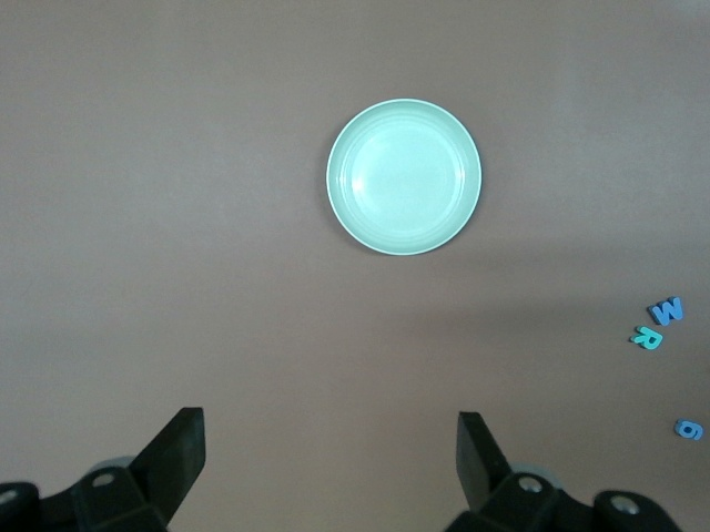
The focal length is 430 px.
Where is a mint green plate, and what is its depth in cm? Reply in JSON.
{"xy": [403, 163], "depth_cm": 57.4}
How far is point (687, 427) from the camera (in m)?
0.610
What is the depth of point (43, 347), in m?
0.624
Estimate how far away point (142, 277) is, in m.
0.608
